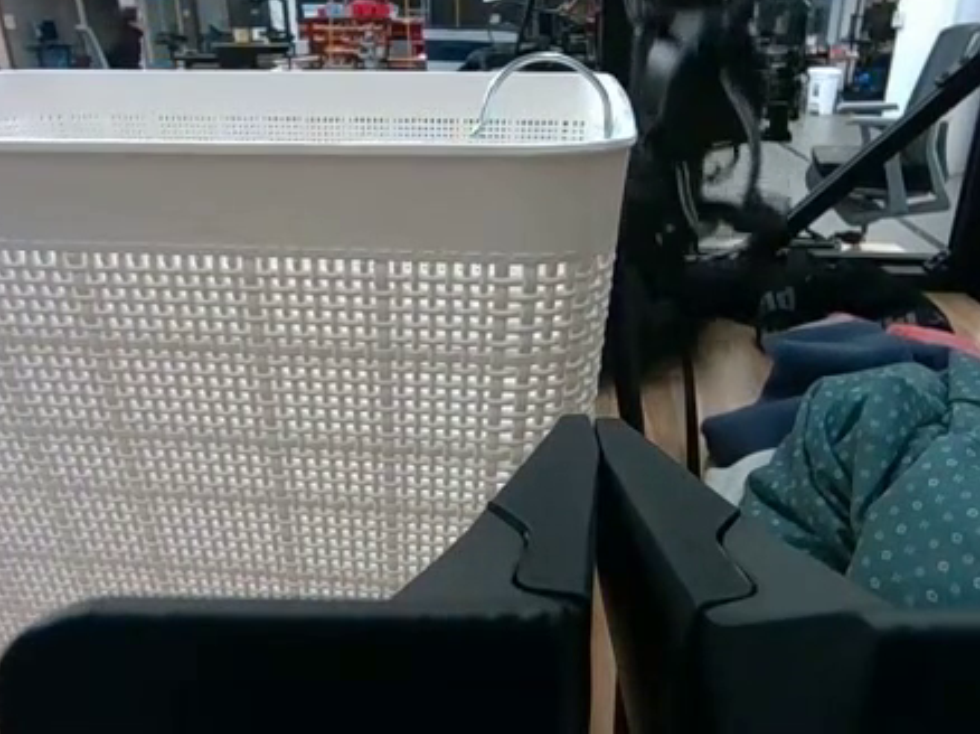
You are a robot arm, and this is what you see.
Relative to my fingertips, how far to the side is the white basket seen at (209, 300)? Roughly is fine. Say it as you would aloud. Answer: Left by nine centimetres
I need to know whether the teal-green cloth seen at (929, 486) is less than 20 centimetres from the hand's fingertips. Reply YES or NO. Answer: NO
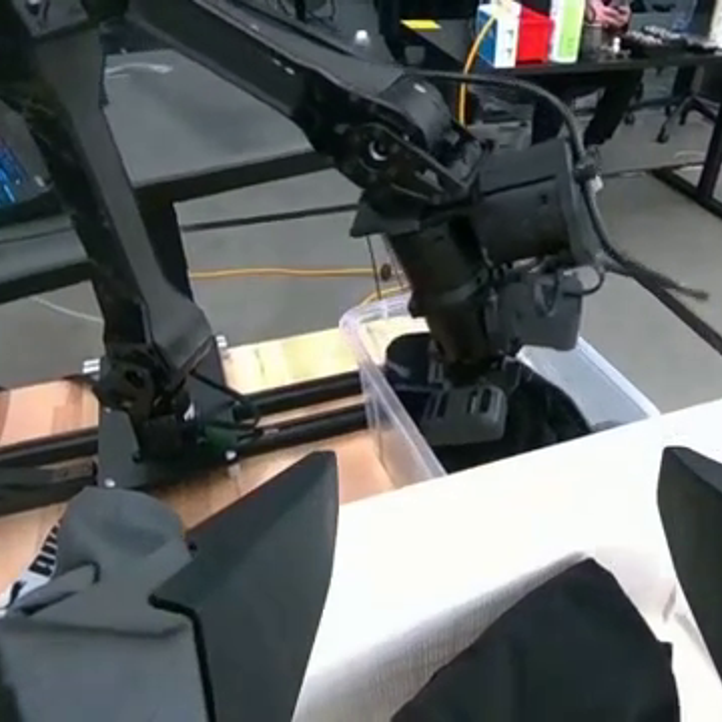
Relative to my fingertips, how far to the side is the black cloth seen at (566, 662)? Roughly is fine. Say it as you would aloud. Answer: Right by six centimetres
